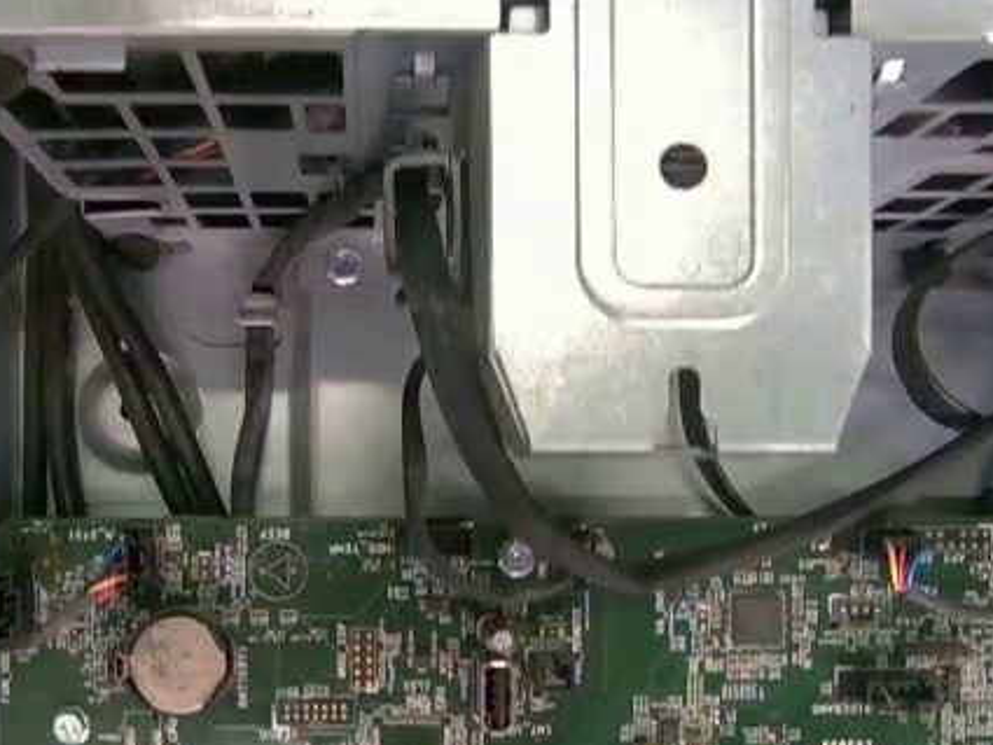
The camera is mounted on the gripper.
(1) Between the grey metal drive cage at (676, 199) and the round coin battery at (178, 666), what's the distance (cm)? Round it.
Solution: Approximately 13 cm
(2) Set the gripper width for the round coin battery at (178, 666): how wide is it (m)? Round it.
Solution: Approximately 0.02 m
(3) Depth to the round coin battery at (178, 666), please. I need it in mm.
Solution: Approximately 191 mm
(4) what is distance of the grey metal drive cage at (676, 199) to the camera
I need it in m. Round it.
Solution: Approximately 0.11 m
